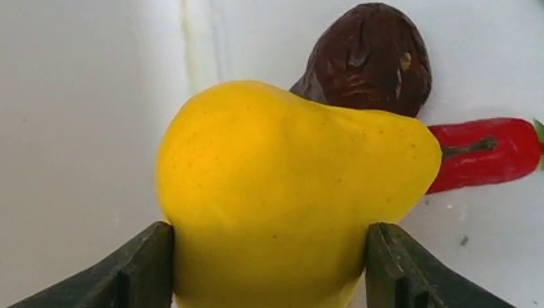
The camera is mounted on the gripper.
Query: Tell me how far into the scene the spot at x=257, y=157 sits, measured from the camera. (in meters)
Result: 0.128 m
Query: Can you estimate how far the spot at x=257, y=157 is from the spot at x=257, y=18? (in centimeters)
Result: 14.5 cm
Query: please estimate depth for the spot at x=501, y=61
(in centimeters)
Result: 22.5 cm
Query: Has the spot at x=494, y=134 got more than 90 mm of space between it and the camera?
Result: Yep
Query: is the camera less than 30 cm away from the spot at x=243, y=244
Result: Yep
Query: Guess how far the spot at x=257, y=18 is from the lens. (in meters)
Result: 0.260 m
